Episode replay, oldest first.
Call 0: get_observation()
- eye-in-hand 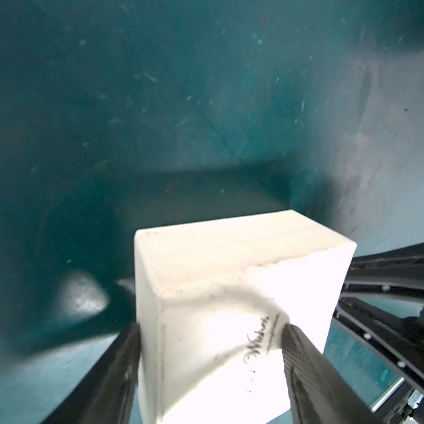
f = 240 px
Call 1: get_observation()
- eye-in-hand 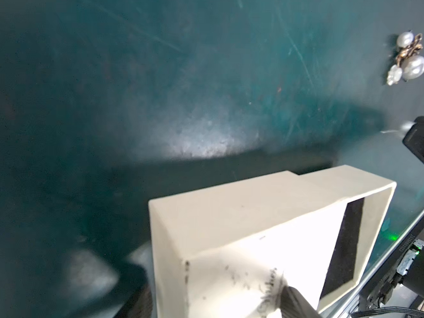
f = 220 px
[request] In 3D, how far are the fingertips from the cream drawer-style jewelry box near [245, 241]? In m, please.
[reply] It measures 0.038 metres.
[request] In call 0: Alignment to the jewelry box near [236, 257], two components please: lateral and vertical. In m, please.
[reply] That's 0.008 metres to the right and 0.038 metres up.
